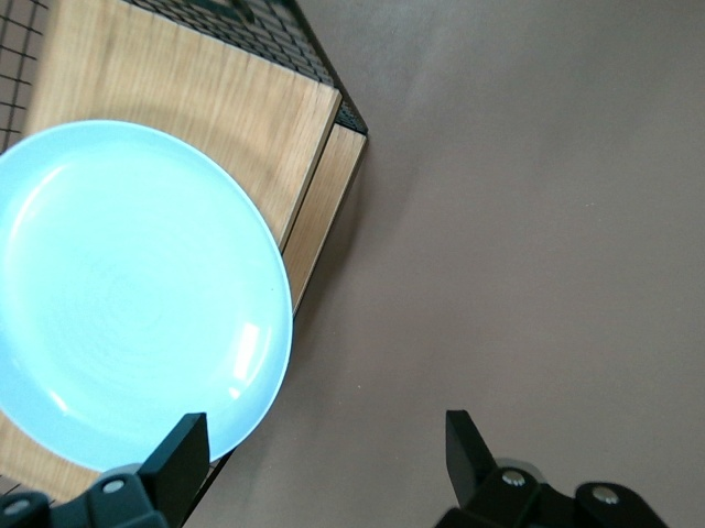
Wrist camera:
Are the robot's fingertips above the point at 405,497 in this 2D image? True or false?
true

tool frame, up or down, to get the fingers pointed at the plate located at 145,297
up

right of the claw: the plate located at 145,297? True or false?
false

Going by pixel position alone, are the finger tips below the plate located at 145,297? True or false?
true

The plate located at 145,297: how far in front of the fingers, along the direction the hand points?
2.5 in

